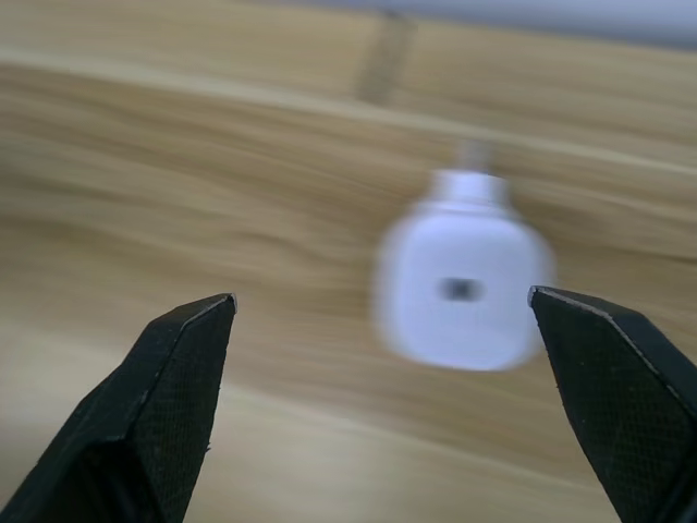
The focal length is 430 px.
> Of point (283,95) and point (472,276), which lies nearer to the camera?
Point (472,276) is closer to the camera.
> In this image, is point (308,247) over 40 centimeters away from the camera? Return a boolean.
False
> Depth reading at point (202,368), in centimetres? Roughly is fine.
It's roughly 8 centimeters from the lens.
